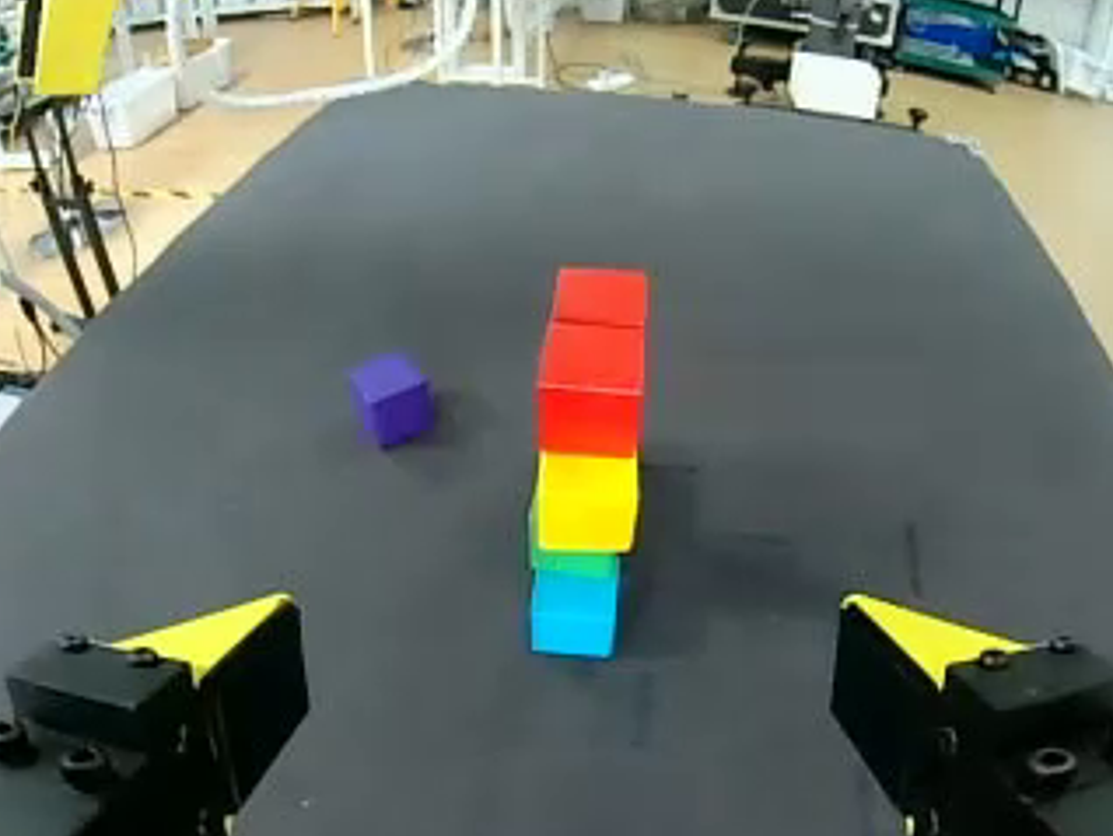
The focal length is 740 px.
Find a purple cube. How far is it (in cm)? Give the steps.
Pixel: (386, 400)
Edge pixels: (380, 359), (407, 442)
Apparent span = √((407 − 380)² + (442 − 359)²) = 87 px
Actual span ≈ 4.2 cm
Distance = focal length × actual span / apparent span = 740 × 4.2 / 87 = 35.7 cm
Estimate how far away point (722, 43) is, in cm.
342.9
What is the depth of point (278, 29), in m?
3.678
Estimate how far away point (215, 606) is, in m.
0.268
